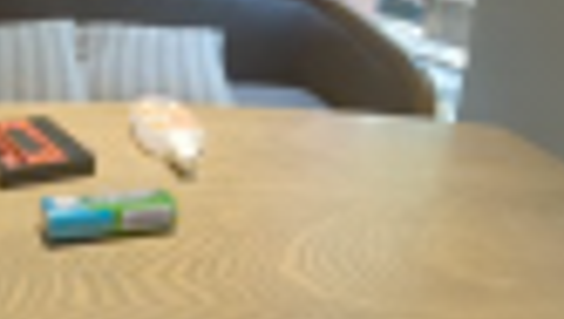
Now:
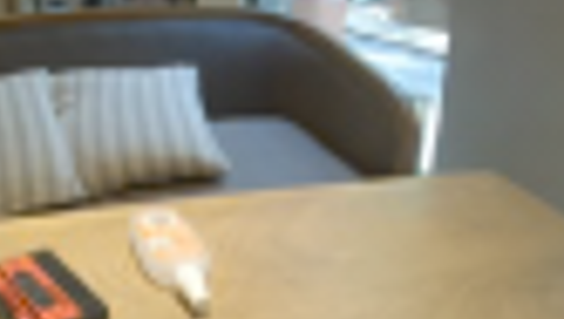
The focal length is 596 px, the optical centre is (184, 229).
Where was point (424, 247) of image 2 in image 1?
[426, 163]
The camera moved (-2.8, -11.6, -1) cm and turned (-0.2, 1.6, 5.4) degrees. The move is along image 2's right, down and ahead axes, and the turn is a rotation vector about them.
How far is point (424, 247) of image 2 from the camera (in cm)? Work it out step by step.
Match in image 1: (426, 163)
Lens distortion: too large to triangulate
Depth ≈ 60.7 cm
